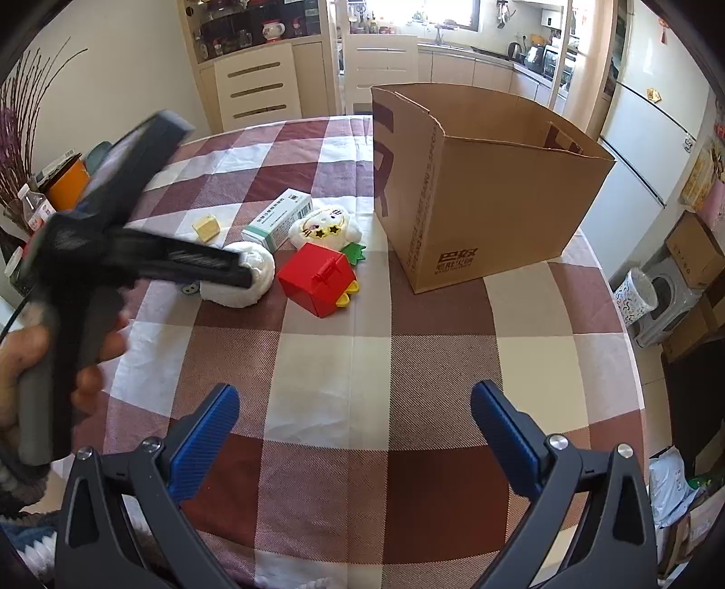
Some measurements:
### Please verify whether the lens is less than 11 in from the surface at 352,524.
Yes.

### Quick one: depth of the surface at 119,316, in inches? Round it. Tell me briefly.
The depth at the surface at 119,316 is 5 in.

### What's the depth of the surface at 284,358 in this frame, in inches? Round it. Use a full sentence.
The camera sees the surface at 284,358 at a depth of 10 in.

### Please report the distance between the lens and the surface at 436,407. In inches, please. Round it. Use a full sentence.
From the lens, the surface at 436,407 is about 9 in away.

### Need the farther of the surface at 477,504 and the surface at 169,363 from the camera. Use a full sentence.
Between the surface at 477,504 and the surface at 169,363, the more distant from the lens is the surface at 169,363.

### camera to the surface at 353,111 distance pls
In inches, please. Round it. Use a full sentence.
The distance between the lens and the surface at 353,111 is 48 in.

